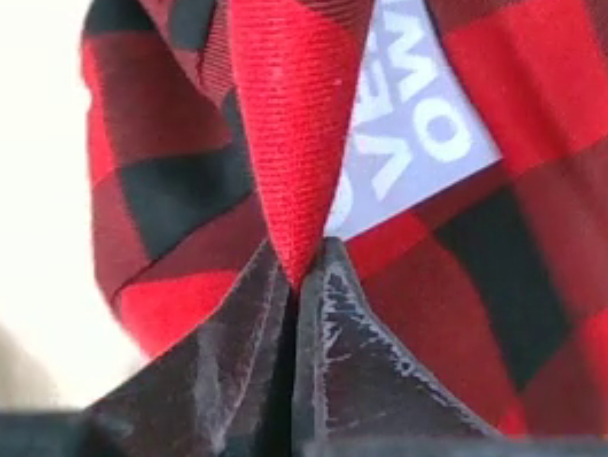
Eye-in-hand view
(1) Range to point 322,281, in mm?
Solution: Somewhere near 124 millimetres.
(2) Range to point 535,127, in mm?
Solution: Somewhere near 203 millimetres.
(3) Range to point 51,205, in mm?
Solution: Somewhere near 385 millimetres.
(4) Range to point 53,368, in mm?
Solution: Somewhere near 403 millimetres.
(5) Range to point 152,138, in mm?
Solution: Somewhere near 221 millimetres.
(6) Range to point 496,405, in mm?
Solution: Somewhere near 197 millimetres.
